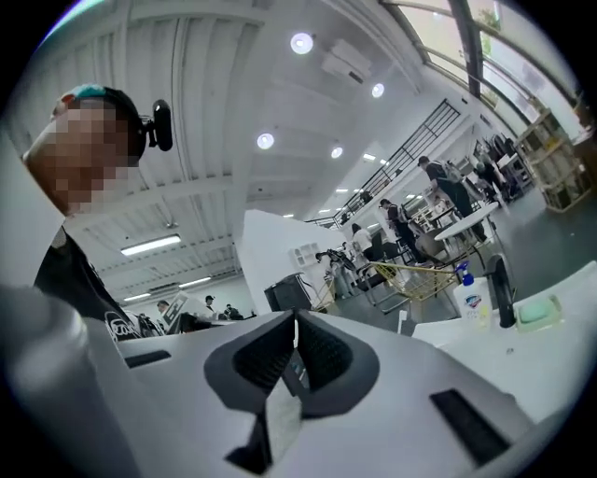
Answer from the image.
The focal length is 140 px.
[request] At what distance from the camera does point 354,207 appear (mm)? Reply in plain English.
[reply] Relative to the camera, point 354,207 sits at a depth of 7216 millimetres.
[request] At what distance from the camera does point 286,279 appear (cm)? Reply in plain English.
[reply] Looking through the camera, point 286,279 is about 258.9 centimetres away.
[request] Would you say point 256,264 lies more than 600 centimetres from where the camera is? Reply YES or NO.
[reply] NO.
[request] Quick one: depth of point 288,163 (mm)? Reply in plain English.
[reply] From where the picture was taken, point 288,163 is about 5625 millimetres away.
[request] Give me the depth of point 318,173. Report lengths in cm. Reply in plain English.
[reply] The distance from the camera to point 318,173 is 685.4 centimetres.
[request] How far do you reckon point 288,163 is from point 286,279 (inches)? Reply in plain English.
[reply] The distance separating point 288,163 and point 286,279 is roughly 199.4 inches.
